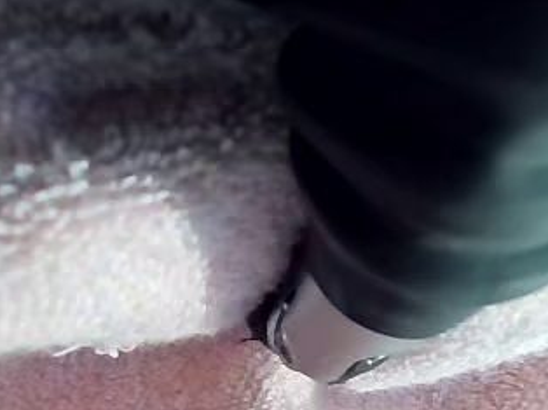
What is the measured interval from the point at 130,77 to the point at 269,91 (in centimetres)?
2.4

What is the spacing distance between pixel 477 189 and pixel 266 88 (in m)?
0.042

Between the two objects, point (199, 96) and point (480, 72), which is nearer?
point (480, 72)

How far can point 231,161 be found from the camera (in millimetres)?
88

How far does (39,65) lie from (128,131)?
19 millimetres

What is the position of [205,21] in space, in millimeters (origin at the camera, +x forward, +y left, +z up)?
(94, 12, 31)

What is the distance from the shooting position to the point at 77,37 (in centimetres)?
9.2

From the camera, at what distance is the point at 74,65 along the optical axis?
0.297 feet

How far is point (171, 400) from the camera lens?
96 mm

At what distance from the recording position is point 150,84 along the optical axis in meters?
0.092

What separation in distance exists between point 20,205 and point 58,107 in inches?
0.69

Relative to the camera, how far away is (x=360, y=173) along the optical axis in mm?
70

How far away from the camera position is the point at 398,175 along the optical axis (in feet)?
0.217

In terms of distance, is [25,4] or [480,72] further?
[25,4]

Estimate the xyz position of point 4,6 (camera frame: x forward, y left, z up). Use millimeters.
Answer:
(91, 46, 34)

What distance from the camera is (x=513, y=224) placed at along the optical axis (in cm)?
6.9

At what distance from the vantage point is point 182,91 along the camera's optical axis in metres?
0.092

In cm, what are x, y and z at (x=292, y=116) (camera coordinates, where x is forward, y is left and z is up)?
(7.7, -0.2, 1.2)

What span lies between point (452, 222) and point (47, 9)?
7.4 centimetres

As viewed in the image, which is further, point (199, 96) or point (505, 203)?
point (199, 96)
